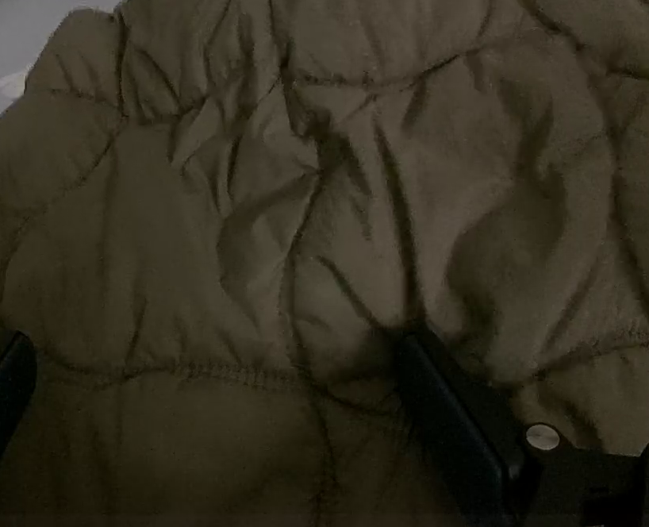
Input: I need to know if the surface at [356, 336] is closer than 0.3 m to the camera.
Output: Yes
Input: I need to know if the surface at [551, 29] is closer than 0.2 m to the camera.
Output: Yes
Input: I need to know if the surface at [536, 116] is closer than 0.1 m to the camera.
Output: No
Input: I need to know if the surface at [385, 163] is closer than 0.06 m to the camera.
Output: No
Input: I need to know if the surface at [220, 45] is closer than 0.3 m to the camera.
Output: Yes
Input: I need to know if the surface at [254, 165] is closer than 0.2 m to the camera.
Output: Yes
